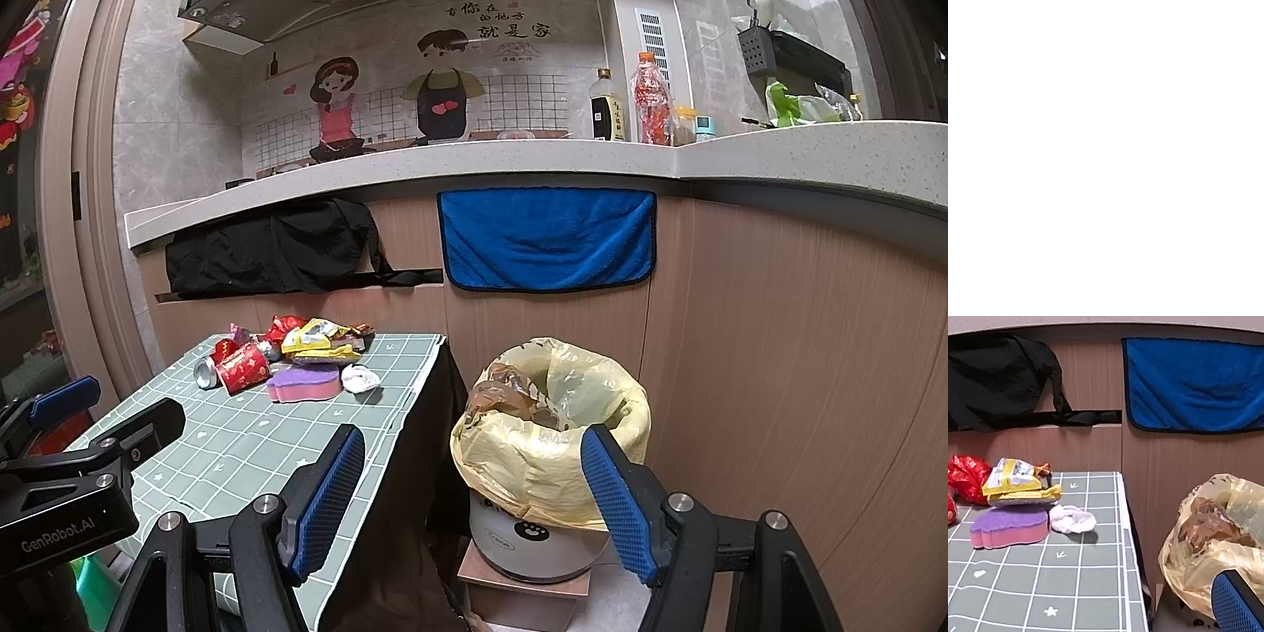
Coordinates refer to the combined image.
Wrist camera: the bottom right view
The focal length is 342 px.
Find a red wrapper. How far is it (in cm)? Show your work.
Pixel: (965, 476)
Opposite edges: (963, 500), (969, 455)
Apparent span = sqrt((969 - 963)**2 + (500 - 455)**2) = 45 px
Physical span ~ 7.6 cm
Depth = focal length * physical span / apparent span = 342 * 7.6 / 45 = 57.8 cm
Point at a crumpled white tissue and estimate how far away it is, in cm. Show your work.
Pixel: (1073, 519)
Opposite edges: (1049, 519), (1095, 519)
Apparent span = 1095 - 1049 = 46 px
Physical span ~ 6.5 cm
Depth = focal length * physical span / apparent span = 342 * 6.5 / 46 = 48.3 cm
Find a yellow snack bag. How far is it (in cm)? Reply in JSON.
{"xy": [1017, 482], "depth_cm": 45.6}
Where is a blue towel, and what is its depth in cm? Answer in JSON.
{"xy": [1211, 385], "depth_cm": 58.0}
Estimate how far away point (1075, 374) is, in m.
0.596
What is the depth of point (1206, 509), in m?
0.471
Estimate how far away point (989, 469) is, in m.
0.559
